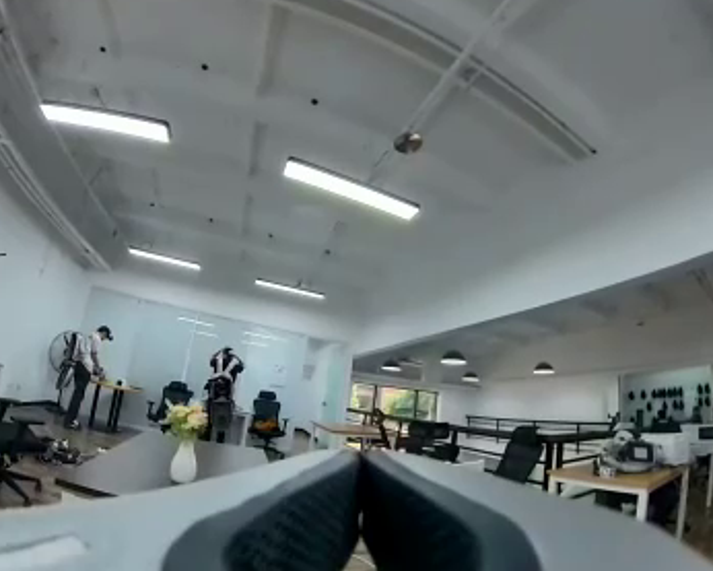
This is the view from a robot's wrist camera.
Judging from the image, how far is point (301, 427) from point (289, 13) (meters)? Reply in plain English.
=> Estimated: 5.95 m.
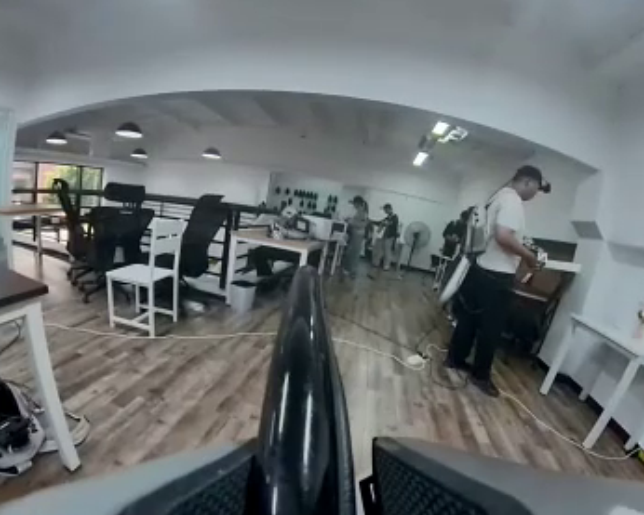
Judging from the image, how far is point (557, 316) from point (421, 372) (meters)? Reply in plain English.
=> Estimated: 1.86 m.
